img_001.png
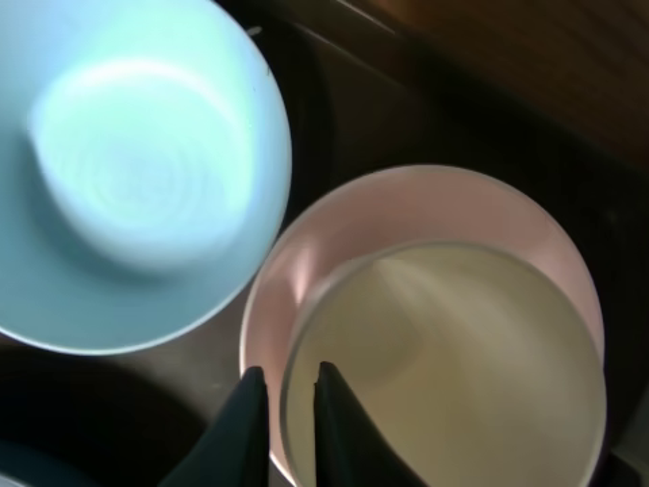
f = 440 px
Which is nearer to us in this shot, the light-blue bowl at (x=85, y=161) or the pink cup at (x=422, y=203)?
the pink cup
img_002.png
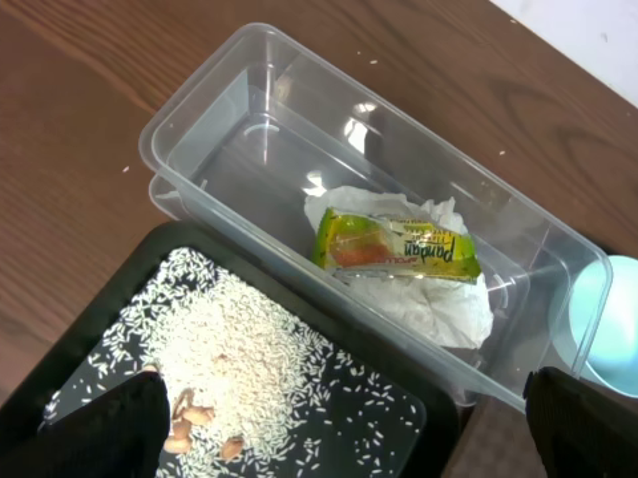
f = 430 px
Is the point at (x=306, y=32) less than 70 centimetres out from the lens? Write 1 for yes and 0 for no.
1
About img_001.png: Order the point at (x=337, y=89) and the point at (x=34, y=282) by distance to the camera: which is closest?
the point at (x=34, y=282)
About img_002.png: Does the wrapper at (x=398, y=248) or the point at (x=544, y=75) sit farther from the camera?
the point at (x=544, y=75)
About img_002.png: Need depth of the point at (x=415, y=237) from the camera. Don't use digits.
thirty-five centimetres
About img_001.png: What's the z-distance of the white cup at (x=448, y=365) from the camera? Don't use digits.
fifteen centimetres
